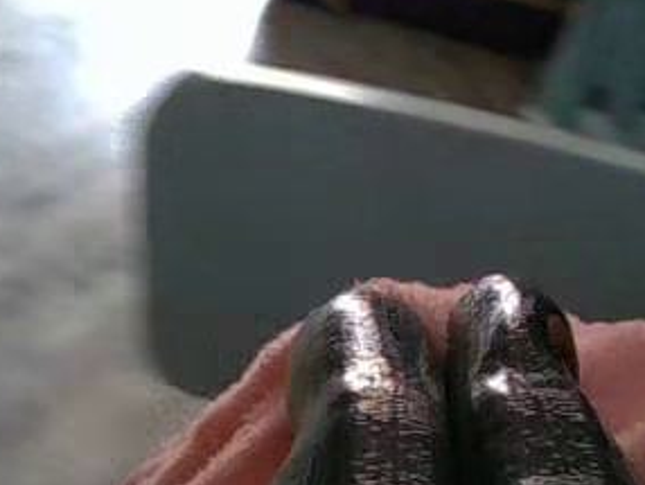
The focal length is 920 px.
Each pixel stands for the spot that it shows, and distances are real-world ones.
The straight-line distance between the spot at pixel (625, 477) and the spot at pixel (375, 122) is 38.2 centimeters.
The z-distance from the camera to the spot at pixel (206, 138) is 45.1 centimeters.
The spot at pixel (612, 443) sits 7.2 centimeters from the camera.
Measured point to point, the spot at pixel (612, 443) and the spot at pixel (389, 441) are 1.9 centimeters apart.
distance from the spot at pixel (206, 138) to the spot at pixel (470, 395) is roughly 38.5 centimeters
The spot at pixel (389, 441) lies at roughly 6.9 centimeters from the camera.
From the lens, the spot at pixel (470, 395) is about 7.7 centimeters away.
